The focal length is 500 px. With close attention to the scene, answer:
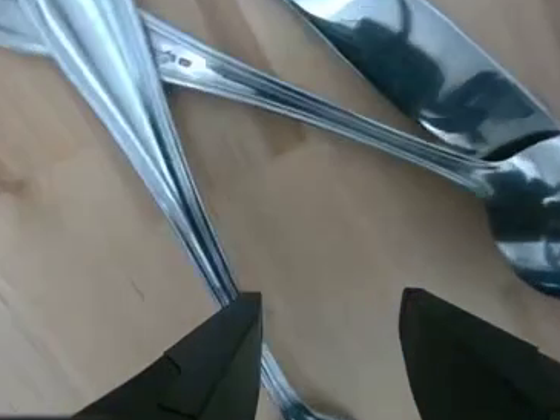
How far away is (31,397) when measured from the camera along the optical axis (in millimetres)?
135

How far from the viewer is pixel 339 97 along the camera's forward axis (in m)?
0.12

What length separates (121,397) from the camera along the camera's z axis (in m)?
0.06

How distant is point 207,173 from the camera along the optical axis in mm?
120

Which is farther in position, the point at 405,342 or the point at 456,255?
the point at 456,255

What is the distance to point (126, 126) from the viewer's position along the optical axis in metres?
0.11

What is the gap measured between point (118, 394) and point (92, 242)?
0.07 metres

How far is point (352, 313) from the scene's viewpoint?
5.05 inches

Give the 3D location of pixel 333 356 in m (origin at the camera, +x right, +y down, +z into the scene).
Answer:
(0.014, 0.039, 0.131)

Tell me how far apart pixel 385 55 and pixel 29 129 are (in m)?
0.08

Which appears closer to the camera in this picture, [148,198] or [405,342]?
[405,342]

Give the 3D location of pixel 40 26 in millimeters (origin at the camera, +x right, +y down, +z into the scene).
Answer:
(-52, -40, 109)

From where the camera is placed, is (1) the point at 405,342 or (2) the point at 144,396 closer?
(2) the point at 144,396

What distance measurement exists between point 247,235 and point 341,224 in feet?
0.08

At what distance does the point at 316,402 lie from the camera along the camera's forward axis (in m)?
0.14

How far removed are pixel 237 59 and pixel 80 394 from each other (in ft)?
0.32

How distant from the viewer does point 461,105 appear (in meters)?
0.11

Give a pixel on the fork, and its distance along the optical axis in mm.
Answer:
(144,161), 117 mm
